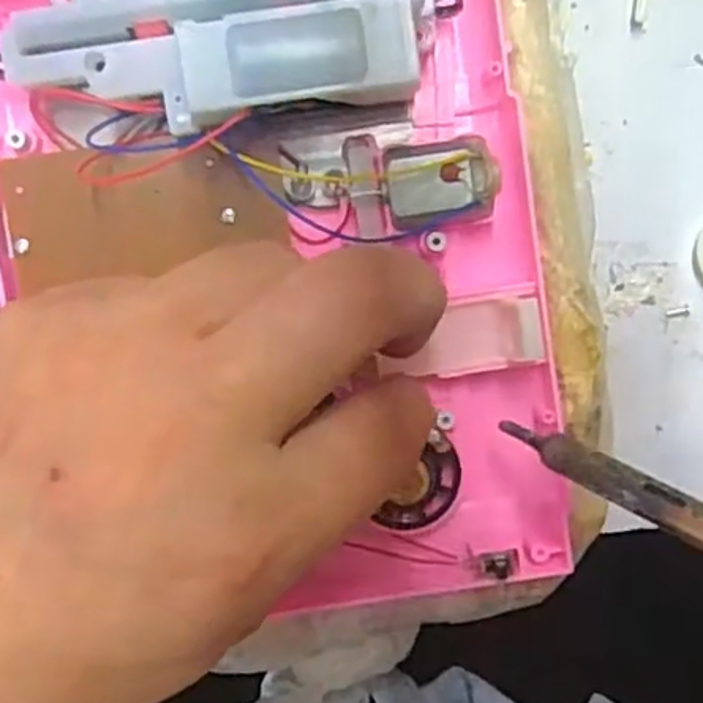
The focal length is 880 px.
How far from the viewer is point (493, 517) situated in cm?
23.1

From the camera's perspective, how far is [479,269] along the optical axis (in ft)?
0.747

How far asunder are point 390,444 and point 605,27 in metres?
0.148

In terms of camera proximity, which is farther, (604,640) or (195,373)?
(604,640)

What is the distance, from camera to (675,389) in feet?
0.861

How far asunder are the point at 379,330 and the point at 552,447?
0.190ft

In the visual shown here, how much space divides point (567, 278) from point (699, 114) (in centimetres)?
7.8

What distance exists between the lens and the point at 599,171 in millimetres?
253

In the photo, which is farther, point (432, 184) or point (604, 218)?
point (604, 218)

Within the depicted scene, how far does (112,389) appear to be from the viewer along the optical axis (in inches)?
6.09

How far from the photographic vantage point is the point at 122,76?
0.648 ft

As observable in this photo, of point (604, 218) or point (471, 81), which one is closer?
point (471, 81)

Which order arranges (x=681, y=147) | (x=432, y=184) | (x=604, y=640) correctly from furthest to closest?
(x=604, y=640), (x=681, y=147), (x=432, y=184)

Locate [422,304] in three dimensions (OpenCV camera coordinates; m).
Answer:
(0.014, -0.009, 0.168)

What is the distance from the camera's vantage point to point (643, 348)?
262 mm

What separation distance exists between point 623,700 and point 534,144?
8.88 inches

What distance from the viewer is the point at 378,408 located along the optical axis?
0.570 feet

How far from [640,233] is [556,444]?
9.1 centimetres

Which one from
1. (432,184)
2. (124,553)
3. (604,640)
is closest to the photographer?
(124,553)

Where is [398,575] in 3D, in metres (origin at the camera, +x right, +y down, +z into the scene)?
(0.012, 0.057, 0.229)

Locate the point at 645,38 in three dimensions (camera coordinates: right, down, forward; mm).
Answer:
(84, -90, 248)

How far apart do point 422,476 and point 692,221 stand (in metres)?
0.112

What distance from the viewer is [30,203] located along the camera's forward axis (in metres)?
0.215
